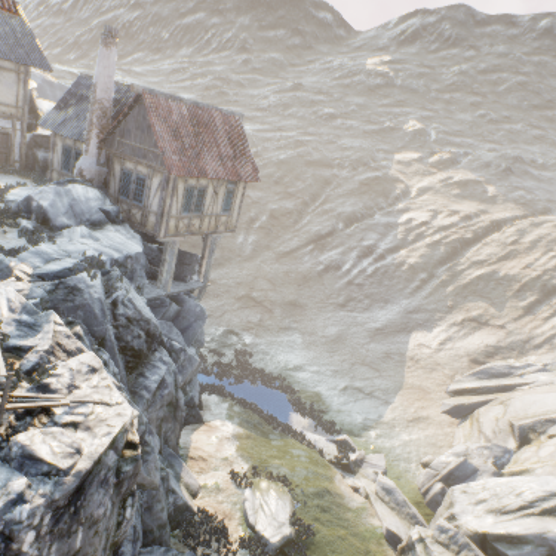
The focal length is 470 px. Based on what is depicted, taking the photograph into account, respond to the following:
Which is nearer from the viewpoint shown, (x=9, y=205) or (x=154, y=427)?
(x=154, y=427)

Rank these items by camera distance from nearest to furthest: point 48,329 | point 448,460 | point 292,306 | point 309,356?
point 48,329
point 448,460
point 309,356
point 292,306

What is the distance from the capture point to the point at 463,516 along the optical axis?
759 inches

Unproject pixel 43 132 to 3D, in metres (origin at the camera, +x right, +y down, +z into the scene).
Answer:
(-14.80, -9.04, 29.87)

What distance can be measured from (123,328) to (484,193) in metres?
55.4

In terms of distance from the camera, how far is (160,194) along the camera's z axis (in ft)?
70.6

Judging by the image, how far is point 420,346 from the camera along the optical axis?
3789cm

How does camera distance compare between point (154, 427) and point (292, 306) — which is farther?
point (292, 306)

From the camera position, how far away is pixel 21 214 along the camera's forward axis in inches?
754

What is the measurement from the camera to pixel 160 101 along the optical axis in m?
21.7

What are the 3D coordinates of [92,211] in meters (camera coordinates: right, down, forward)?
(-8.08, -2.84, 20.43)

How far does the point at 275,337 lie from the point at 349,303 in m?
8.59

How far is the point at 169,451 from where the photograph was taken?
56.4 ft

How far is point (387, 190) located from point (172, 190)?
42007mm

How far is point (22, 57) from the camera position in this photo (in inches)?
1008

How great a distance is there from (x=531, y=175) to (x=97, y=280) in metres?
66.7

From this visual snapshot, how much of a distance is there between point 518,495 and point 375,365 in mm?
16346

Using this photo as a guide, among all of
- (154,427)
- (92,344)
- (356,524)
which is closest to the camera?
(92,344)

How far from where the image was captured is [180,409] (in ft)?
59.3

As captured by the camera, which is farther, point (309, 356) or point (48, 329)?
point (309, 356)

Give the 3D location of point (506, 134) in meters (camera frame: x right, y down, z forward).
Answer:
(36.12, -22.50, 81.02)

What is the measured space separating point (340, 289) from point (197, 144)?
23756 millimetres

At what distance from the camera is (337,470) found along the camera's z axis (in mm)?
23911
